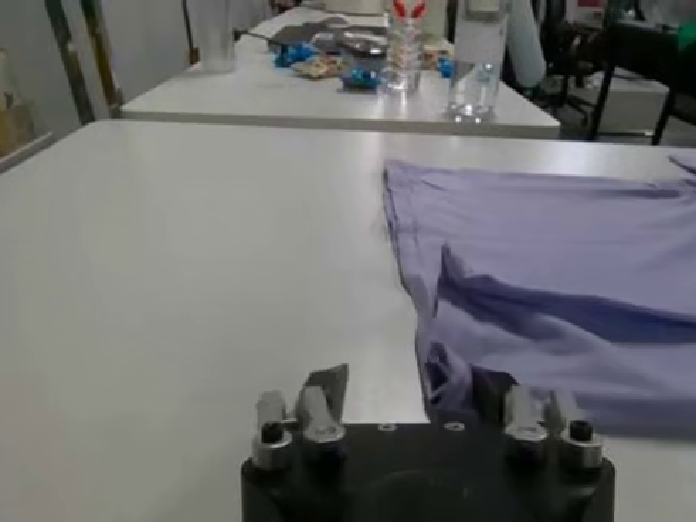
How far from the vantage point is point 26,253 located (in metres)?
0.331

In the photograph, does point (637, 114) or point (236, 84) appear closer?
point (236, 84)

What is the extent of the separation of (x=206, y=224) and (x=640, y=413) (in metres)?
0.310

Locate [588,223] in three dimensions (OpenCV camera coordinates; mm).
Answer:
(201, -31, 376)

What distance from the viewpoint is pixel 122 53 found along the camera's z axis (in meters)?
2.084

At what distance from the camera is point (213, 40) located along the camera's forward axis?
81.9cm

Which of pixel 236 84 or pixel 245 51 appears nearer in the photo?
pixel 236 84

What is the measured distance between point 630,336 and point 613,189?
222mm

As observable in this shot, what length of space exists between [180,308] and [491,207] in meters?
0.262

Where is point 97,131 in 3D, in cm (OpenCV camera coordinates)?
(-27.8, -14.4, 54.2)

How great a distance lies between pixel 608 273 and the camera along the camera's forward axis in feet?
1.021

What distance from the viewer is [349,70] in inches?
33.32

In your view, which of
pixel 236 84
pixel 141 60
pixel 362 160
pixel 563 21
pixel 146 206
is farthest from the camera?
pixel 563 21

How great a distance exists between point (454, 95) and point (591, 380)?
501 mm

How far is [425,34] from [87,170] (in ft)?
3.184

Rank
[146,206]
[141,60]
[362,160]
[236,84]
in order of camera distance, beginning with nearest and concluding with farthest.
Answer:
1. [146,206]
2. [362,160]
3. [236,84]
4. [141,60]

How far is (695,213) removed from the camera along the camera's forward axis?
0.388 metres

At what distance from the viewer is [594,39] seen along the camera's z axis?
9.487 feet

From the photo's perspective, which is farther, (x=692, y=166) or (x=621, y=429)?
(x=692, y=166)

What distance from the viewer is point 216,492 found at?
185mm

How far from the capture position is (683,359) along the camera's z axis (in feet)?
0.786

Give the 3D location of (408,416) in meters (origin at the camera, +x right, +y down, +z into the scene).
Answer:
(0.032, 0.080, 0.240)

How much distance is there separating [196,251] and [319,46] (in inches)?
33.47
